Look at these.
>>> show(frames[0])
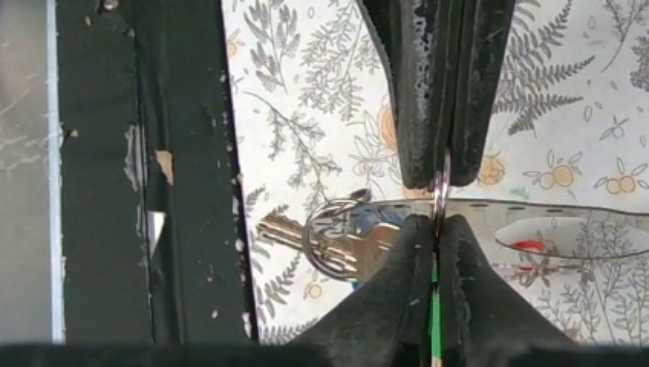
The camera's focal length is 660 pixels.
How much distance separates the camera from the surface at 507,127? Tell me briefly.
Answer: Around 389 millimetres.
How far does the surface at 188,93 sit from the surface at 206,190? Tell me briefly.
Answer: It comes to 69 millimetres.
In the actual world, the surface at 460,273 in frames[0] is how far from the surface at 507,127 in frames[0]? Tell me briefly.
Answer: approx 301 millimetres
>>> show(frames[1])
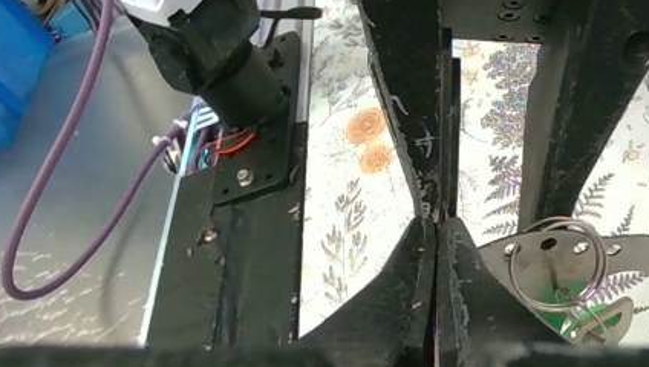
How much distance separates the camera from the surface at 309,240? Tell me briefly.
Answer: Estimated at 497 millimetres.
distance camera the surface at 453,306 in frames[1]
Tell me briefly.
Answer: Approximately 91 millimetres.
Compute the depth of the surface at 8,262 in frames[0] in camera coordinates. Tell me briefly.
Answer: Around 473 millimetres.
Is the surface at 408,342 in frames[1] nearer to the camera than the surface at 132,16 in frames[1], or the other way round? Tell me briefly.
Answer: The nearer one is the surface at 408,342 in frames[1].
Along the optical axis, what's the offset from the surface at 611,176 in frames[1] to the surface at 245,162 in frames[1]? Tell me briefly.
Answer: Roughly 175 millimetres farther from the camera.
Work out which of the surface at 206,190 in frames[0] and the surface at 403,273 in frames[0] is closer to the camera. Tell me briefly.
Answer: The surface at 403,273 in frames[0] is nearer.
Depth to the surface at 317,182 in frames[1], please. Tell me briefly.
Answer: 532 millimetres from the camera.
